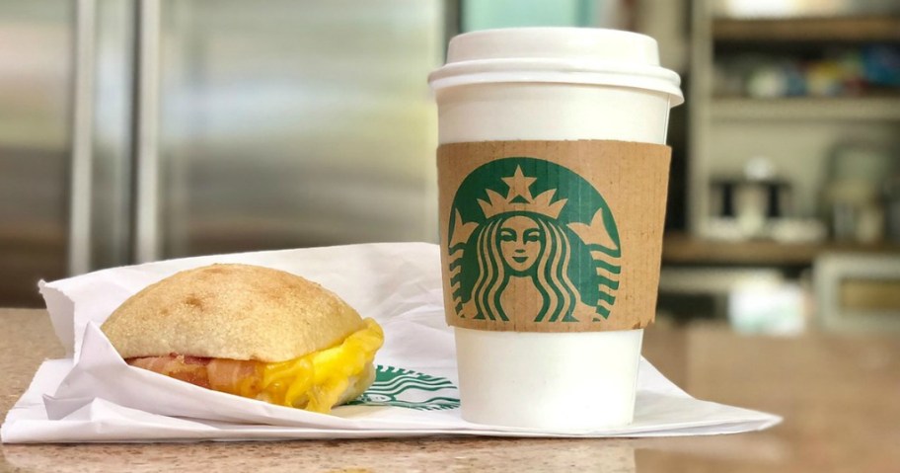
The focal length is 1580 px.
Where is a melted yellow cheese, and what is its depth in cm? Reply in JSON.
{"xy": [317, 372], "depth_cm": 59.9}
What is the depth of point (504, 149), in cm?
56.8
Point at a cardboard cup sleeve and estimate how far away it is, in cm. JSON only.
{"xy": [552, 233], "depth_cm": 56.1}
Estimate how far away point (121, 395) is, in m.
0.575
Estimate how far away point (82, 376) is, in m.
0.578
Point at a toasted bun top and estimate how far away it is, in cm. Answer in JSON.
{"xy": [232, 316], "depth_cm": 59.4}
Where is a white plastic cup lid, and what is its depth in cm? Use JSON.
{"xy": [557, 59], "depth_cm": 56.8}
